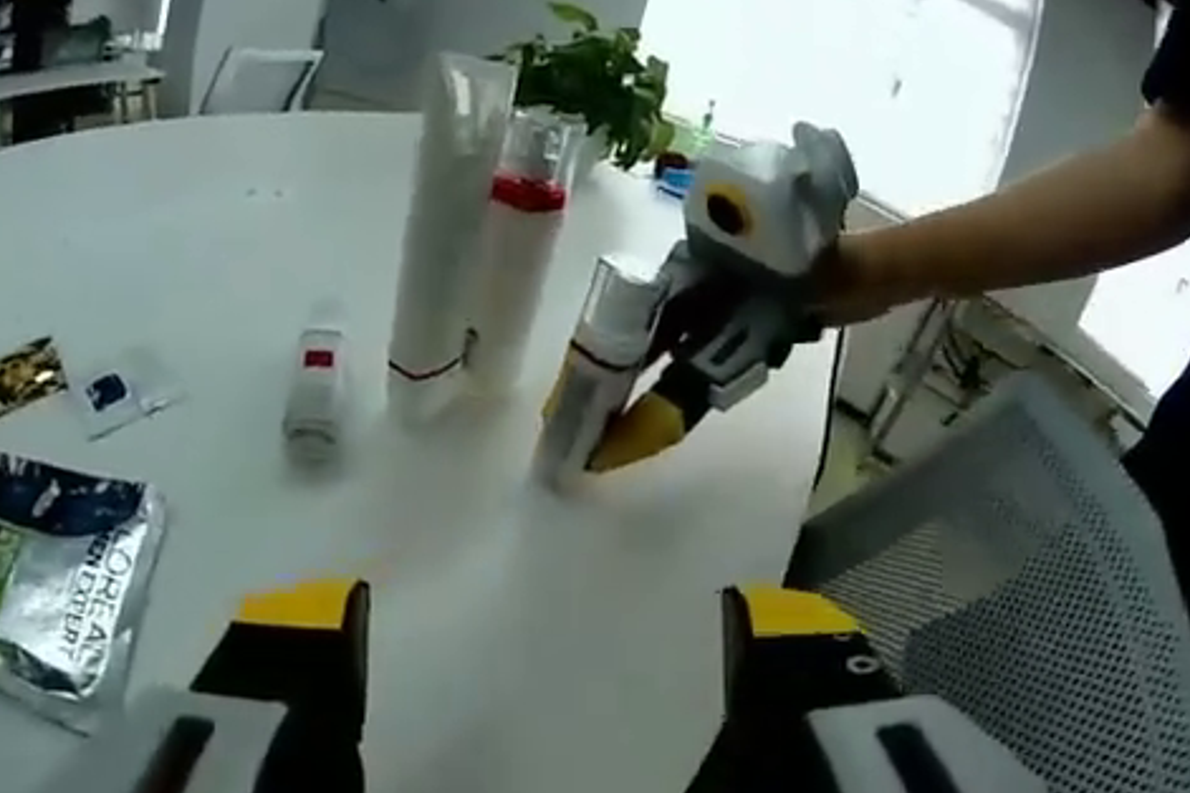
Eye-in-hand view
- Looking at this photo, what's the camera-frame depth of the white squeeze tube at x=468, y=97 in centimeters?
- 20.4cm
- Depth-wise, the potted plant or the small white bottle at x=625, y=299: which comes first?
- The small white bottle
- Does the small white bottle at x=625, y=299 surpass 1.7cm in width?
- Yes
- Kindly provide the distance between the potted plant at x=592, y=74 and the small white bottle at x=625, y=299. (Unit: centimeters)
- 82.3cm
